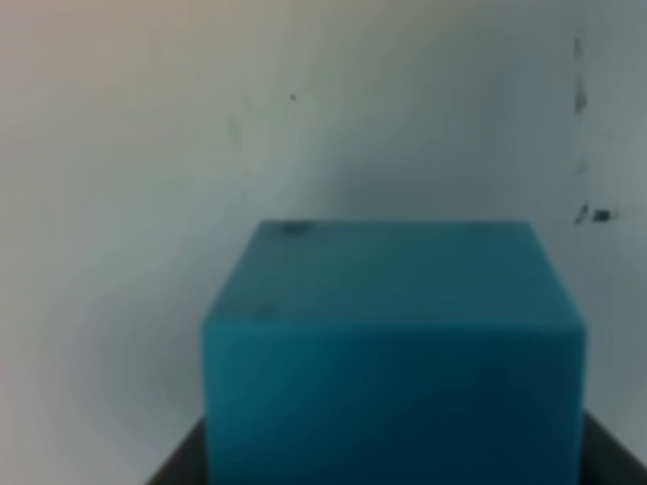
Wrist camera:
What is the depth value of the point at (22, 113)? A rough figure will do. Answer in a sentence. The image puts the point at (22, 113) at a depth of 16 cm.
Distance of the point at (350, 108) from the lens? A rough figure will do. Answer in a sentence. The distance from the camera to the point at (350, 108) is 17 cm.
Work out how far the point at (72, 238) is from the camera's viewpoint. A rough figure will do. Answer in a sentence. Relative to the camera, the point at (72, 238) sits at a depth of 17 cm.
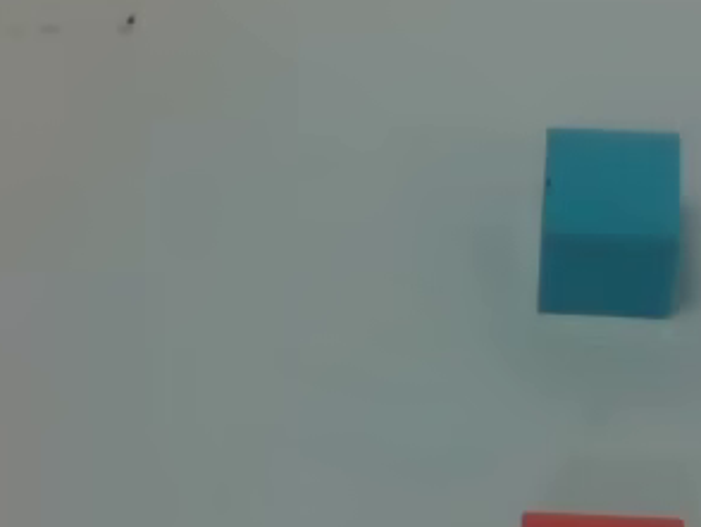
What is the depth value of the point at (549, 523)? A rough figure will do. Answer in a sentence. The image puts the point at (549, 523) at a depth of 35 cm.
Distance of the point at (413, 89) from the lens? A rough figure will do. Answer in a sentence. The distance from the camera to the point at (413, 89) is 50 cm.
Work out how far the point at (659, 225) is from the camera's viewpoint. A rough figure will do. Answer in a sentence. Relative to the camera, the point at (659, 225) sits at a depth of 41 cm.
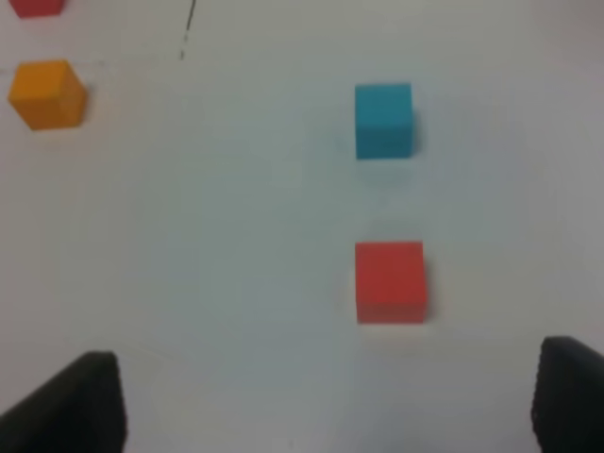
What is the depth value of the point at (226, 367)? A rough figure will do. Answer in a sentence. The image puts the point at (226, 367) at a depth of 35 cm.
Distance of the point at (314, 47) from the lens? A rough figure will do. Answer in a sentence. The distance from the camera to the point at (314, 47) is 49 cm.
Work out how far the point at (123, 224) is from the camera's viewpoint. A rough figure will do. Answer in a sentence. Relative to the camera, the point at (123, 224) sits at a depth of 41 cm.
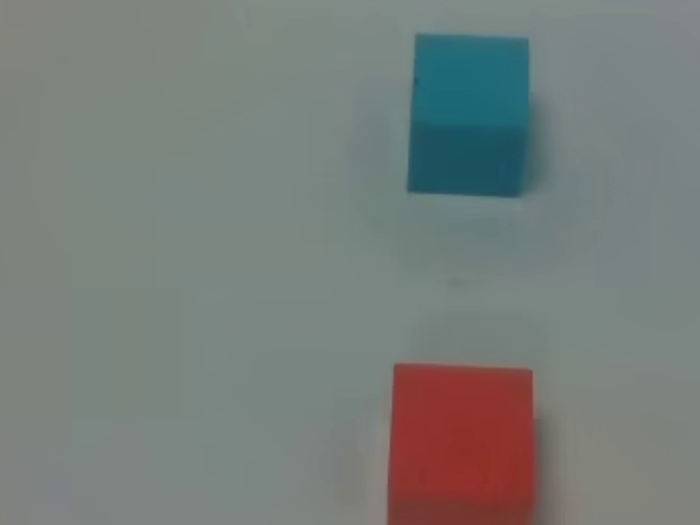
What is the depth value of the point at (517, 458)? A rough figure will do. Answer in a sentence. The image puts the point at (517, 458) at a depth of 34 cm.
Distance of the point at (386, 342) from the lens? A rough figure will do. Answer in a sentence. The distance from the camera to the point at (386, 342) is 40 cm.
Work out how far the point at (433, 436) is from the camera's viewpoint. A rough figure will do. Answer in a sentence. Relative to the camera, the point at (433, 436) sits at a depth of 35 cm.
